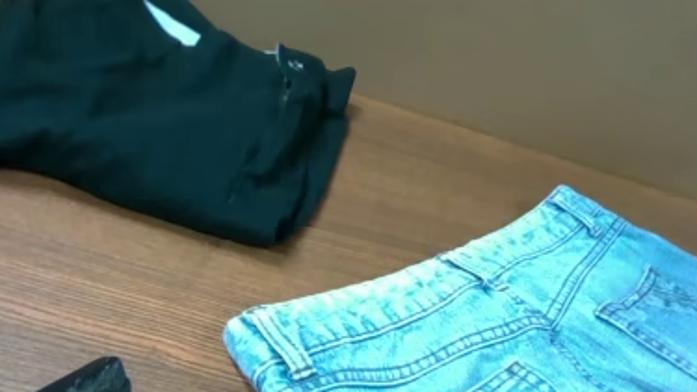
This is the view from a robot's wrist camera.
For someone behind the camera facing the same way, is the jeans at [491, 379] on their left-hand side?
no
Drag the black garment at [52, 90] horizontally toward the nearest side edge of the frame. Which of its sides is at the front, left or right?
left
Because of the jeans at [491, 379], which side of the frame is the risky lane, left or right?
right
